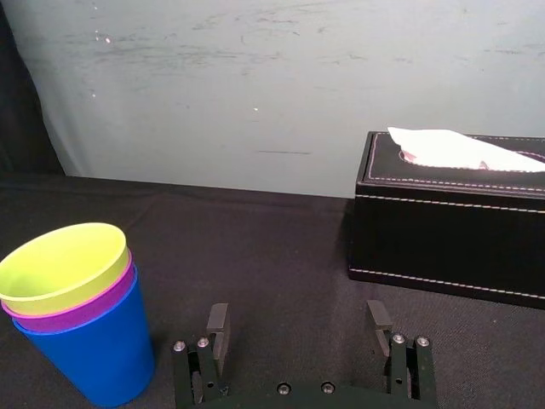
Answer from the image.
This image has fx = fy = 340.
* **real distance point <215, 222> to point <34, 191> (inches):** 12
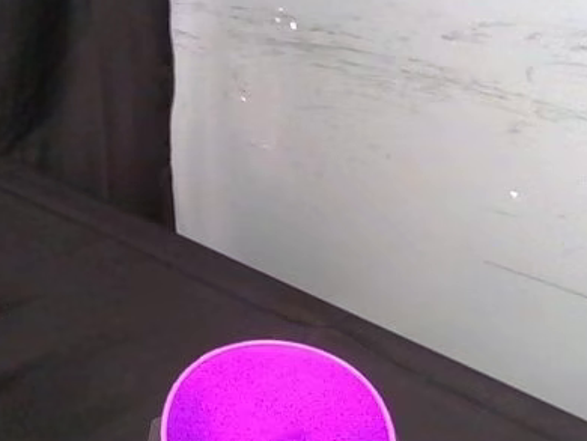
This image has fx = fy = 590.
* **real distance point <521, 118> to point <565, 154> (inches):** 2
